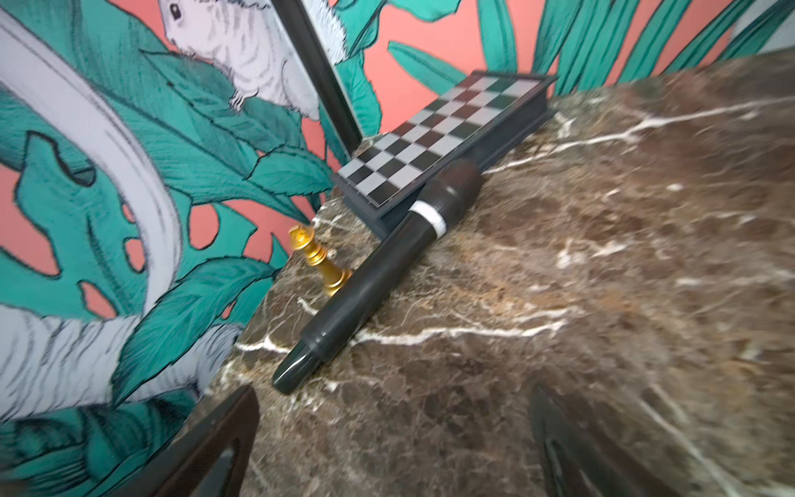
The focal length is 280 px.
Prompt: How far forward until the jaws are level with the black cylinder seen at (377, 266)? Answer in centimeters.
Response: 12.9 cm

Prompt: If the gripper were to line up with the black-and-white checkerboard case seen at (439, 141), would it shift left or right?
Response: right

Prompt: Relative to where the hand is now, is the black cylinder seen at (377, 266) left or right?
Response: left

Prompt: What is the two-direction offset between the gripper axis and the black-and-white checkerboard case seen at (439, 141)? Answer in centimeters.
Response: right by 5.3 cm; up by 4.2 cm

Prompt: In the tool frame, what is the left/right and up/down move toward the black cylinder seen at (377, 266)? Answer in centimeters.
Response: left by 1.0 cm; down by 2.9 cm

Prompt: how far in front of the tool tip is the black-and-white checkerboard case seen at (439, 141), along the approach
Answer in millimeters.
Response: 251 mm

